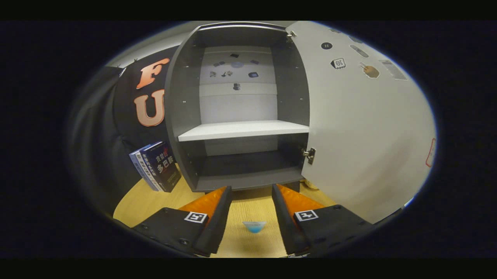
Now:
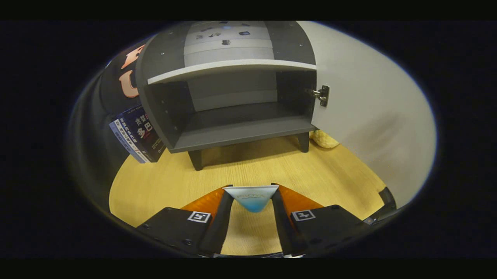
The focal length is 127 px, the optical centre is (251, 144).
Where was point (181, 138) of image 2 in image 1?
[199, 181]
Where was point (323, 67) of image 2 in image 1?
[314, 132]
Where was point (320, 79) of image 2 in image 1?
[310, 141]
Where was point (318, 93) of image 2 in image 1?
[307, 153]
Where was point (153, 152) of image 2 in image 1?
[167, 184]
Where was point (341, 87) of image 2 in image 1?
[324, 149]
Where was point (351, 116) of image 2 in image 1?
[329, 171]
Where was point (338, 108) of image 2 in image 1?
[320, 165]
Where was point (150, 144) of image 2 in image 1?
[166, 178]
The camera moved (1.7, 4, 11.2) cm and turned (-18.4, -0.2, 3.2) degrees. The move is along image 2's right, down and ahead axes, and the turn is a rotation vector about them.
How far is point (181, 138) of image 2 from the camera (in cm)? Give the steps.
Same point in image 1: (199, 181)
Lens distortion: too large to triangulate
Depth by eye ≈ 29.9 cm
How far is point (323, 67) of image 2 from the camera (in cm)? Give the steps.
Same point in image 1: (314, 132)
Lens distortion: too large to triangulate
Depth by eye ≈ 19.8 cm
